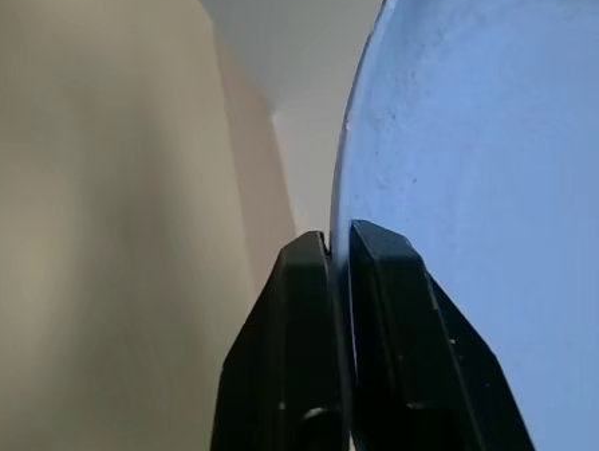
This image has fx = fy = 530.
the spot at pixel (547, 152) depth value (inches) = 5.2
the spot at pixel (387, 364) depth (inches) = 2.6
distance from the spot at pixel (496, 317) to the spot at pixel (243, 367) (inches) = 2.8
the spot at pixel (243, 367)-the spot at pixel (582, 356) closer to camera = spot at pixel (243, 367)
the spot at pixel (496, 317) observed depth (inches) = 4.6
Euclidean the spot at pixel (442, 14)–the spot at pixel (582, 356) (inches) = 3.3
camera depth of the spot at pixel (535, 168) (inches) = 5.1
